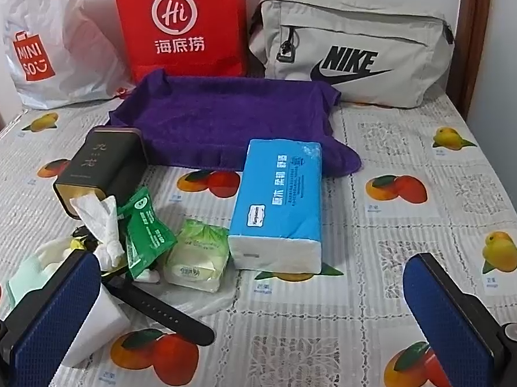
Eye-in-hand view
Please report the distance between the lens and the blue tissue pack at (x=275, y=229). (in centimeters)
32.7 cm

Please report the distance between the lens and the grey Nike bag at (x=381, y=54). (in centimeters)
57.0 cm

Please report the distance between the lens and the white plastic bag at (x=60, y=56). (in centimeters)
56.9 cm

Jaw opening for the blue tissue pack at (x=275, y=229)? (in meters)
0.086 m

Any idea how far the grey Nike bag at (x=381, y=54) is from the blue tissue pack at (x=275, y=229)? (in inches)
15.6 in

